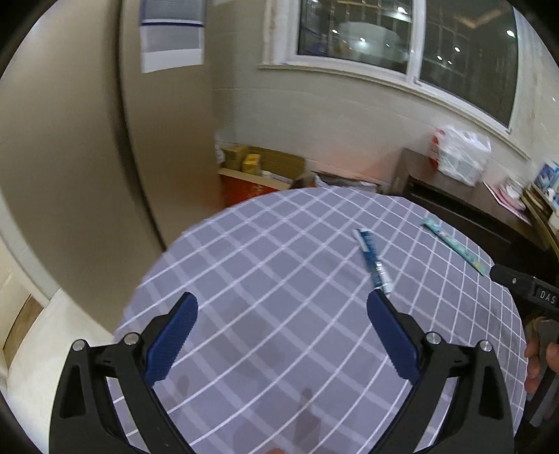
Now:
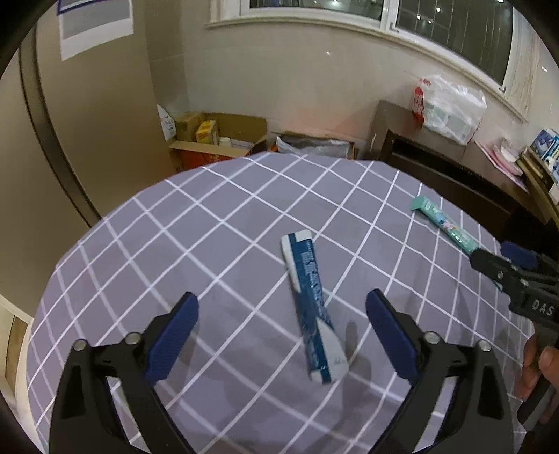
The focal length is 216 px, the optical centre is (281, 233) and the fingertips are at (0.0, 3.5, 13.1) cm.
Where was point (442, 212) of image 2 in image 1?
[440, 226]
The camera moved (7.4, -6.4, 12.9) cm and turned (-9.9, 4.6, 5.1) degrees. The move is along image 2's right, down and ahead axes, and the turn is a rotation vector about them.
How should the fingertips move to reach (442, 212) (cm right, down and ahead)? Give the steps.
In image 1: (440, 226)
Lens distortion: noticeable, but triangulation still works here
Without the rotation = (440, 226) rotated by (9.9, -4.6, -5.1) degrees = (415, 176)
Parallax in y = 176 − 212 = -36 px
Pixels from centre = 176 − 233 = -57 px
Depth = (focal length × move down − pixels from centre × move ahead) ÷ parallax = (216 × (-6.4) − (-57) × 12.9) ÷ (-36) = (-1382.4 − (-735.3)) ÷ (-36) = -647.1 ÷ (-36) = 18.0 cm
Right of the camera ≈ 17.0 cm
Down from the camera ≈ -2.2 cm
From the fingertips = (right, down, depth) − fingertips = (17.0, -2.2, 18.0) − (0.0, 3.5, 13.1) = (17.0, -5.7, 4.9) cm
If I closed now, would that point be between the fingertips? no
